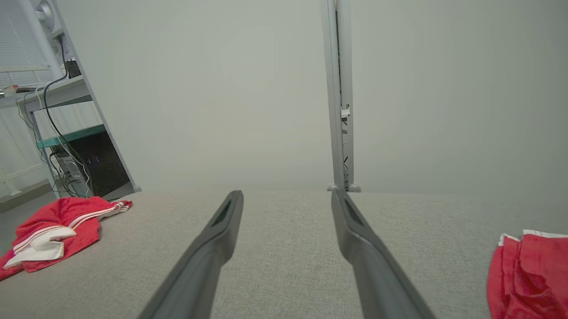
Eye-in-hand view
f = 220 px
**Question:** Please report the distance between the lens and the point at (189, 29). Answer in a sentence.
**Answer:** The point at (189, 29) appears at a camera distance of 68.8 cm.

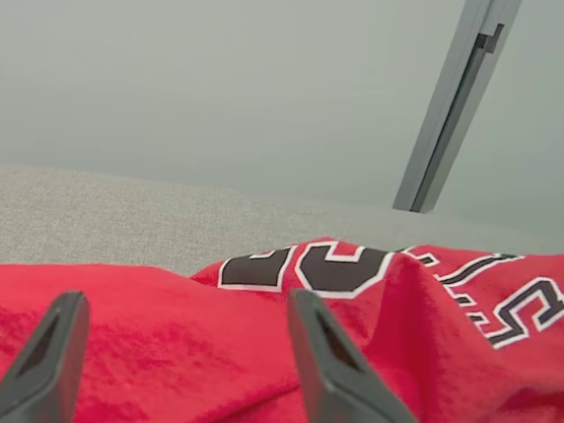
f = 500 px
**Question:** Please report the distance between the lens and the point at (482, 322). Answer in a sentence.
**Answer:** The point at (482, 322) appears at a camera distance of 23.9 cm.

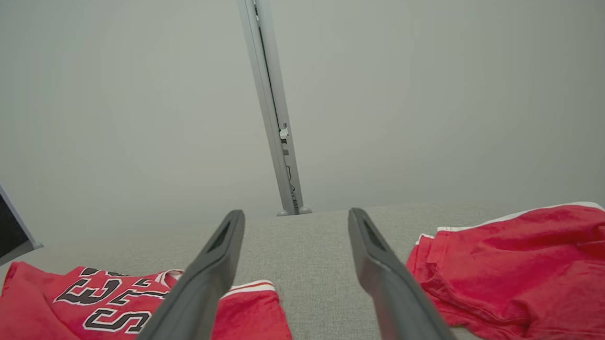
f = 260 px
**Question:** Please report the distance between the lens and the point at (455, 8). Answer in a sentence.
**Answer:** The point at (455, 8) appears at a camera distance of 58.3 cm.

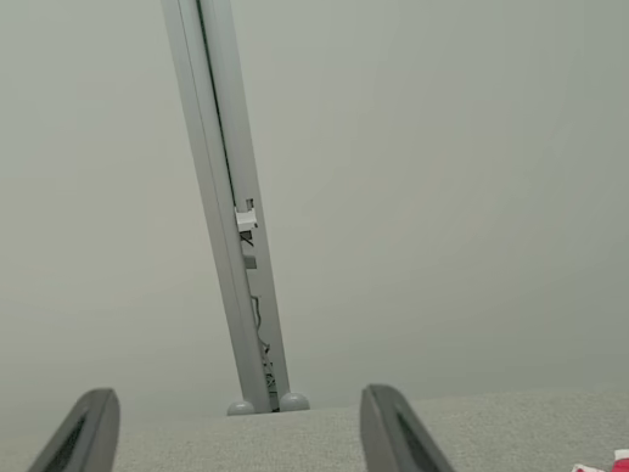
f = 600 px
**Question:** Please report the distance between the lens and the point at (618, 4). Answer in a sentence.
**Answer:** The point at (618, 4) appears at a camera distance of 65.7 cm.

